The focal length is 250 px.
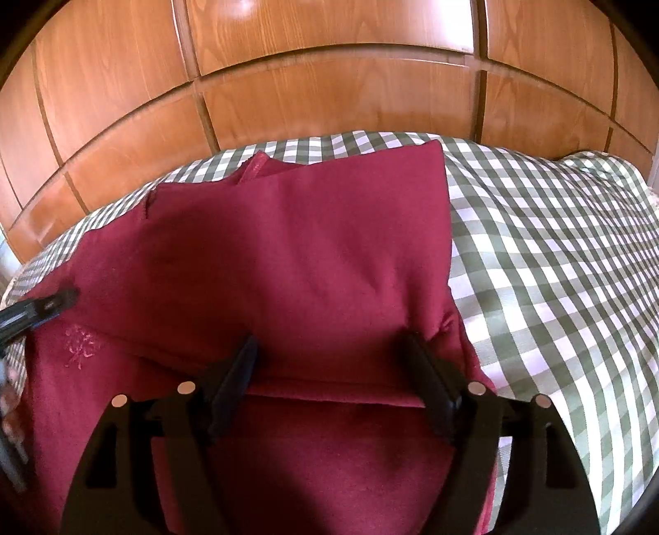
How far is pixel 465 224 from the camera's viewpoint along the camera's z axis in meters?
0.170

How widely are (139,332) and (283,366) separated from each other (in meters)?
0.100

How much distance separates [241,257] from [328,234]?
2.05 inches

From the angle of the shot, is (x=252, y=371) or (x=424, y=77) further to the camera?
(x=424, y=77)

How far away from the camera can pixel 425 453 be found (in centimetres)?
7.8

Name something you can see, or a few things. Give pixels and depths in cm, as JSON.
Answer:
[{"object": "garment", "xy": [329, 288], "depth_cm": 12.4}]

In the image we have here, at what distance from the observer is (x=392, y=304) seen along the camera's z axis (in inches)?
4.62

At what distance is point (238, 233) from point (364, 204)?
8.1 centimetres

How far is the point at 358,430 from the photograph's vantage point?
8.9 cm

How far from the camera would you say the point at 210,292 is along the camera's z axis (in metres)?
0.136

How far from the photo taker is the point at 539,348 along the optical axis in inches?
3.98

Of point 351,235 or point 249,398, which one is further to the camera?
point 351,235

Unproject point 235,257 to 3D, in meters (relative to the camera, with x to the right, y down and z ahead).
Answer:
(-0.055, -0.012, 0.144)

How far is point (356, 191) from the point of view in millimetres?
151

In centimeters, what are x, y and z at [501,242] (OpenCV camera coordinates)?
(12.9, -2.6, 15.8)

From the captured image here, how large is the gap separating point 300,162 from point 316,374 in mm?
236

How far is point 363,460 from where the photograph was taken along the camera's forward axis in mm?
80

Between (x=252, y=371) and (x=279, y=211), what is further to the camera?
(x=279, y=211)
